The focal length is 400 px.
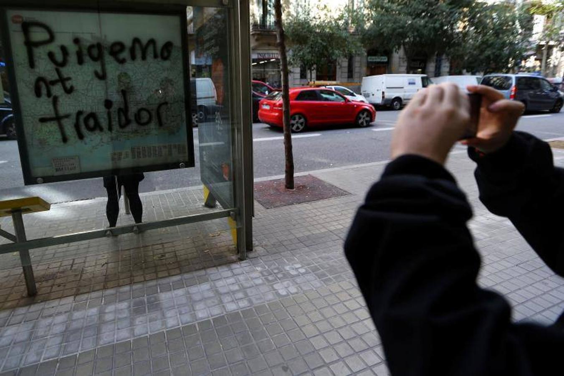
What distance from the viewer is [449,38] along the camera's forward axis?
26922mm

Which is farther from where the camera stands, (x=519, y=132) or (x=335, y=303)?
(x=335, y=303)

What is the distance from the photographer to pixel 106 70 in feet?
11.4

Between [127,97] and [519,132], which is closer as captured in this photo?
[519,132]

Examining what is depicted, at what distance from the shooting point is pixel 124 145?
3.71 metres

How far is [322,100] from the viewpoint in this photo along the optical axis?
13.6 meters

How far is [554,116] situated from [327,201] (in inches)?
657

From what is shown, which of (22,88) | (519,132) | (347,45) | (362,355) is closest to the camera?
(519,132)

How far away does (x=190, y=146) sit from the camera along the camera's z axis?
3.93 metres

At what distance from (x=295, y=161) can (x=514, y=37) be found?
25917mm

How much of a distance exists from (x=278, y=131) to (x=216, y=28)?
9380mm

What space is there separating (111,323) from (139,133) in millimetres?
1704

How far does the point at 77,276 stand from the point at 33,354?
3.74 feet

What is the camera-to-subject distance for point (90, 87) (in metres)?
3.47

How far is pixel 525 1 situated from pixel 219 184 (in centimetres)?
2616

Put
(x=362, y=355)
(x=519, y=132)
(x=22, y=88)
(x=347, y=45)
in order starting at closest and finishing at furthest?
(x=519, y=132) → (x=362, y=355) → (x=22, y=88) → (x=347, y=45)

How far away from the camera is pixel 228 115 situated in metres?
3.98

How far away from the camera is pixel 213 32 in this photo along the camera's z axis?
4.00m

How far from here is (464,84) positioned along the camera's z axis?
21.5 m

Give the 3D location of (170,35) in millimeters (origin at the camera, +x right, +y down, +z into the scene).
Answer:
(-1025, -1397, 3629)

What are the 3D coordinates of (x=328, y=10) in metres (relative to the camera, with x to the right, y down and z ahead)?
(2.76, -10.58, 23.59)

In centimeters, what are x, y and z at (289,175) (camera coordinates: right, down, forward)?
(11, -20, 639)
